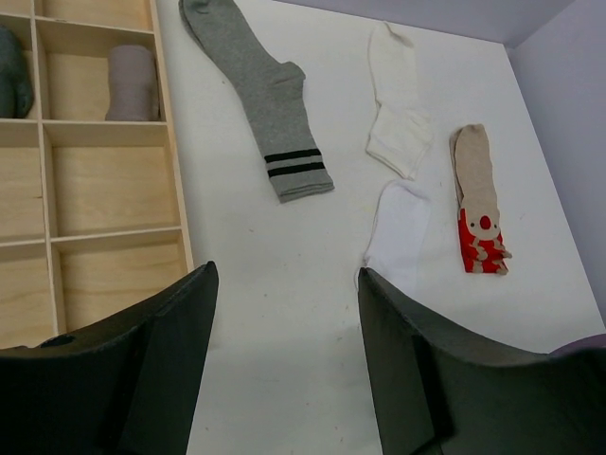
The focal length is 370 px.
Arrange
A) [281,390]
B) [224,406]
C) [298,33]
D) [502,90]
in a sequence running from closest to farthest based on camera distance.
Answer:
1. [224,406]
2. [281,390]
3. [298,33]
4. [502,90]

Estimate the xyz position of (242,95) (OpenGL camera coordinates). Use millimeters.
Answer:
(-74, 170, -466)

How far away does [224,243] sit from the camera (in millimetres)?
413

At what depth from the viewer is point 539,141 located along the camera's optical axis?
0.746 meters

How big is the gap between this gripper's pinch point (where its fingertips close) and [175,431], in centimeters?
6.7

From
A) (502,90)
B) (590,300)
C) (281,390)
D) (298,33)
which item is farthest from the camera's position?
(502,90)

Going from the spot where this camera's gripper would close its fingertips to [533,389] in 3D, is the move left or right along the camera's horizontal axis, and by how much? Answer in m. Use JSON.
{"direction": "right", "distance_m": 0.033}

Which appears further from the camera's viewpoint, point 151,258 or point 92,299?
point 151,258

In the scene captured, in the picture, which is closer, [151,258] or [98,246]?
[98,246]

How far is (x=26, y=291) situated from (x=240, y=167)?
24.6cm

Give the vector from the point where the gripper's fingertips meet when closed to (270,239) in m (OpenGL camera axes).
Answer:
(-0.031, 0.007, -0.286)

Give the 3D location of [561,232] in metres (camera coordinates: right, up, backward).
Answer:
(0.471, -0.005, -0.665)

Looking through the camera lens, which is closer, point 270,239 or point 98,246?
point 98,246

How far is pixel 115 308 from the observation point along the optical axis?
34.9 centimetres

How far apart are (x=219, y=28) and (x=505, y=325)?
580 mm

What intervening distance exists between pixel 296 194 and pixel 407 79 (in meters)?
0.301

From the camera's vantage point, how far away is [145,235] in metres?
0.350

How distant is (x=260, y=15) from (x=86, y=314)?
44.1 centimetres

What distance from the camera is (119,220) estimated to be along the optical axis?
14.65 inches

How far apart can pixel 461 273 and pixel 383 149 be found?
0.215m

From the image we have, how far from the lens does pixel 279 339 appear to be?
40.9 cm

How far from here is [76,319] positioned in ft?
1.099

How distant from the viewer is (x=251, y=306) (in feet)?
1.333

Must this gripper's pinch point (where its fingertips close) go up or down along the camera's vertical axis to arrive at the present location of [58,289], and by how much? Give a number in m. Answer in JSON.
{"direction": "down", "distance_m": 0.034}

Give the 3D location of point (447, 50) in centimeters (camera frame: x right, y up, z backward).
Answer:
(26.5, 32.5, -66.7)

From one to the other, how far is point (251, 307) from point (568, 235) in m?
0.611

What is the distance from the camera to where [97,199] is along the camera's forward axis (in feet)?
1.210
